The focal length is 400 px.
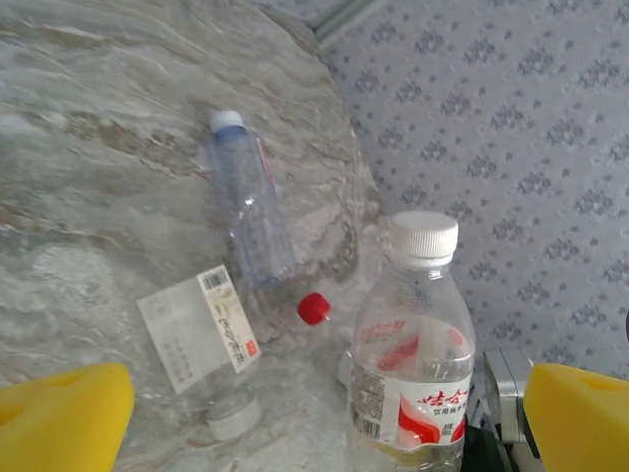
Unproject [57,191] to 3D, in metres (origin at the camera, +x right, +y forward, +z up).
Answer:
(-0.187, 0.289, 0.032)

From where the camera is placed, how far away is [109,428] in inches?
3.39

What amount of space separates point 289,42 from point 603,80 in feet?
1.525

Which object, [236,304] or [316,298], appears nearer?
[236,304]

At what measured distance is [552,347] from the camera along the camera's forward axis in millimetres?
663

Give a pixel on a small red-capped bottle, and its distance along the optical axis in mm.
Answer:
(314,308), 410 mm

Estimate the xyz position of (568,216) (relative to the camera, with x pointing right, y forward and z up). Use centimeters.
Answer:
(40.0, 61.0, 3.0)

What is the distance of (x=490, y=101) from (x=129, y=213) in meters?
0.571

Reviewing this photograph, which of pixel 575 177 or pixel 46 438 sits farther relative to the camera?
pixel 575 177

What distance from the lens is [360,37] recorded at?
727 mm

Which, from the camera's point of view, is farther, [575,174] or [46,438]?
[575,174]

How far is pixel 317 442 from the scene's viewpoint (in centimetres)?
40.3

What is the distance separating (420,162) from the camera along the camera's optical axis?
0.718 metres

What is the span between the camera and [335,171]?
0.607 metres

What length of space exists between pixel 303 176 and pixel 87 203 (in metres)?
0.288

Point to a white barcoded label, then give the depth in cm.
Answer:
(200,332), 34.2 cm

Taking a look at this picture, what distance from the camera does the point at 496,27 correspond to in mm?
607

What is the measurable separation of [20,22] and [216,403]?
0.331m

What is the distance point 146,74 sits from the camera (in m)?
0.387

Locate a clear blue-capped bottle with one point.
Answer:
[248, 211]
